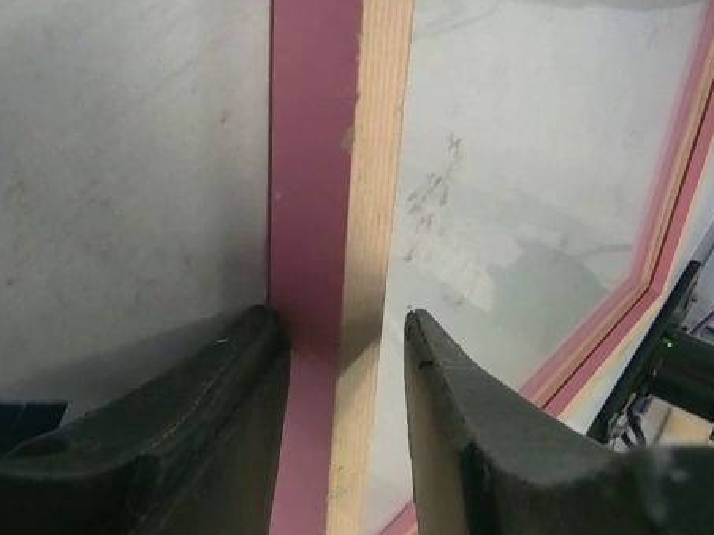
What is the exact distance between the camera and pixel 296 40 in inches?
4.68

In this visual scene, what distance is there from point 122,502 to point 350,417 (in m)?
0.107

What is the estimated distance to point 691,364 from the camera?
1.865 ft

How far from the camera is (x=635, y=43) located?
27.7 cm

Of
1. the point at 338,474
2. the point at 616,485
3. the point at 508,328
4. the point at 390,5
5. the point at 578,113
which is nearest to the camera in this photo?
the point at 616,485

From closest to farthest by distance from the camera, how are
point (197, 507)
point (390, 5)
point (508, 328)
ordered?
point (197, 507)
point (390, 5)
point (508, 328)

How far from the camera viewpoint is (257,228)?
5.44 inches

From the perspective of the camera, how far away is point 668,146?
1.270 ft

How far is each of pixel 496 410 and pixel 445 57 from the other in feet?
0.353

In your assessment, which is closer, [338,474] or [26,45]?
[26,45]

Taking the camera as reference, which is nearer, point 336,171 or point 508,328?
point 336,171

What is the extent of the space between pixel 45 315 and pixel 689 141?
1.275ft

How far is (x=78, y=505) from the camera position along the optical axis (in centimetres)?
4.8

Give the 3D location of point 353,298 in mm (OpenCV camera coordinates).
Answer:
(-1, 6, 143)

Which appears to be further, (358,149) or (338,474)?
(338,474)

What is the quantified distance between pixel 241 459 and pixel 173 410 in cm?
2.0

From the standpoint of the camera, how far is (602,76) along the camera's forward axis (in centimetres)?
26.2

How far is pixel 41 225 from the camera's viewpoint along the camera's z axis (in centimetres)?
10.0

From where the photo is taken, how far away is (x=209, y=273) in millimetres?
132

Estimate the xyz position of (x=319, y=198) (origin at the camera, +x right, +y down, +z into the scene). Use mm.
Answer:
(-7, -13, 131)

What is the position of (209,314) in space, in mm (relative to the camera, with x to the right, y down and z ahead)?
(-29, 9, 137)

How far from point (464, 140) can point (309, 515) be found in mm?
109
